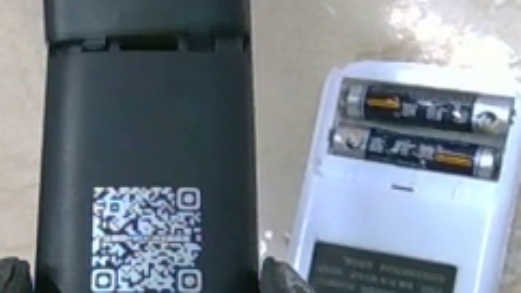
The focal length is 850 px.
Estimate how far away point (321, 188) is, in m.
0.229
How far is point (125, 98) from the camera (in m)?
0.151
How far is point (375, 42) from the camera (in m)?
0.245
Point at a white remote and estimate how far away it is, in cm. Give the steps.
Location: (420, 145)
Edge pixels: (299, 201), (506, 242)
Size in the image = sqrt((506 - 299)**2 + (242 - 201)**2) = 211 px
Actual size ~ 5.3 cm
Distance from the camera = focal length * actual size / size in the image = 850 * 5.3 / 211 = 21.4 cm
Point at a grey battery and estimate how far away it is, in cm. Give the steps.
Location: (351, 143)
Edge pixels: (333, 137), (498, 164)
Size in the image = sqrt((498 - 333)**2 + (164 - 137)**2) = 167 px
Actual size ~ 4.3 cm
Distance from the camera = focal length * actual size / size in the image = 850 * 4.3 / 167 = 21.9 cm
